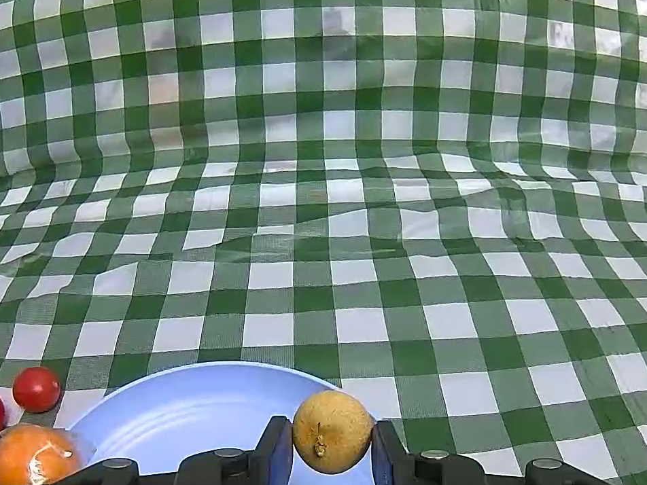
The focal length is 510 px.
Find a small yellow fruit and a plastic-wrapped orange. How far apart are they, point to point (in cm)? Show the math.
Small yellow fruit: at (331, 425), depth ≈ 14.0 cm
Plastic-wrapped orange: at (29, 456), depth ≈ 15.3 cm
Difference across the image ≈ 10.9 cm
Depth difference = 15.3 − 14.0 = 1.3 cm
Straight-line distance = √(difference across the image² + depth difference²) = √(10.9² + 1.3²) = 11.0 cm
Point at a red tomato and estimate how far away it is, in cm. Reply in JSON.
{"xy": [37, 391], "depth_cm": 28.2}
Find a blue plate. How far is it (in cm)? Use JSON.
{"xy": [168, 416], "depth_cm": 27.5}
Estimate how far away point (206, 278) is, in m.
0.380
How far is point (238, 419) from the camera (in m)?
0.278
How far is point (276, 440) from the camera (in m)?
0.116
